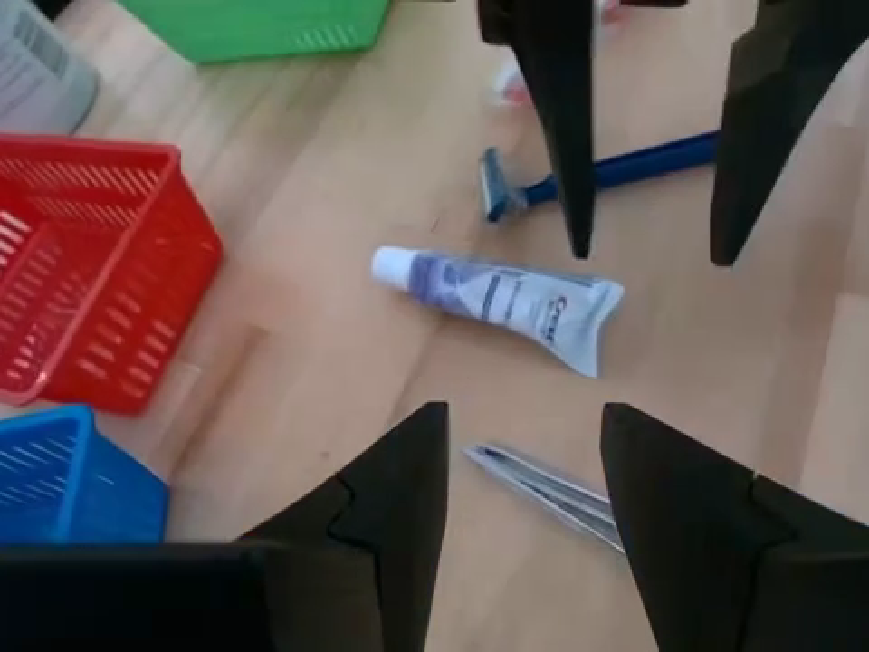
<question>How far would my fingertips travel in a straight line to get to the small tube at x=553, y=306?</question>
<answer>approx. 0.099 m</answer>
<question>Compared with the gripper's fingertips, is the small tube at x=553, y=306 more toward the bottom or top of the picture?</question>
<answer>top</answer>
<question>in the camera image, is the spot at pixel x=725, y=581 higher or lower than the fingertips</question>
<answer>lower</answer>
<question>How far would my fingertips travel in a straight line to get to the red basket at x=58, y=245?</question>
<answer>approx. 0.307 m</answer>
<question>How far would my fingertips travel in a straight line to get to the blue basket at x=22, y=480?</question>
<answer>approx. 0.207 m</answer>
